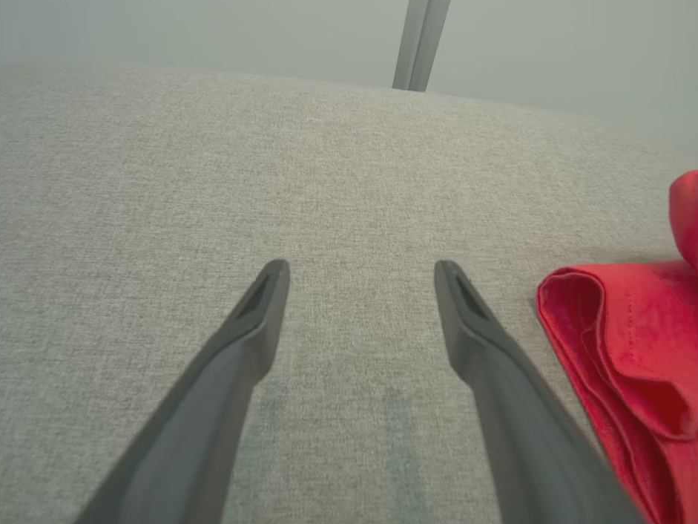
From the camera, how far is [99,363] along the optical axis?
140mm

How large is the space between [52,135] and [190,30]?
1.536 ft

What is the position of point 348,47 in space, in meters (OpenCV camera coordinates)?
(0.001, -0.381, 0.613)

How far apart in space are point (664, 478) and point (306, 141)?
0.853 feet

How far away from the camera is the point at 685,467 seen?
12.4cm

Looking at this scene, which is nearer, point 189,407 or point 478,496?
point 189,407

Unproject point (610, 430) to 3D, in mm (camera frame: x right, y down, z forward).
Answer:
(107, 69, 143)

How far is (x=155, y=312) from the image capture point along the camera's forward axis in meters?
0.156

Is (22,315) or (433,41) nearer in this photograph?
(22,315)

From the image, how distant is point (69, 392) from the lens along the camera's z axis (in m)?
0.132

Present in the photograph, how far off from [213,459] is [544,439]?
0.058 m

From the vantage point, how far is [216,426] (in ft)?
0.224

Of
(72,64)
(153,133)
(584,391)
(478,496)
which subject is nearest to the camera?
(478,496)

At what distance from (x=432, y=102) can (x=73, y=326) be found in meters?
0.337

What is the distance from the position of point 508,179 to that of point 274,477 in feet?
0.766

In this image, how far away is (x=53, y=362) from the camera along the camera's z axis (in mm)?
138

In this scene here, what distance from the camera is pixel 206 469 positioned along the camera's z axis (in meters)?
0.064

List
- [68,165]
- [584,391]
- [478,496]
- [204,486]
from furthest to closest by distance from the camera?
[68,165] → [584,391] → [478,496] → [204,486]

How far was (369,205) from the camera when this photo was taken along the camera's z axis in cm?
21.6

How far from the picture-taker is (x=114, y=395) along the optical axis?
0.437ft

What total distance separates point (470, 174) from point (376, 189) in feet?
0.246

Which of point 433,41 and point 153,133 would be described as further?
point 433,41

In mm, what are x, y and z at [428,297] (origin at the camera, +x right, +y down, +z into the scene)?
(40, 17, 178)
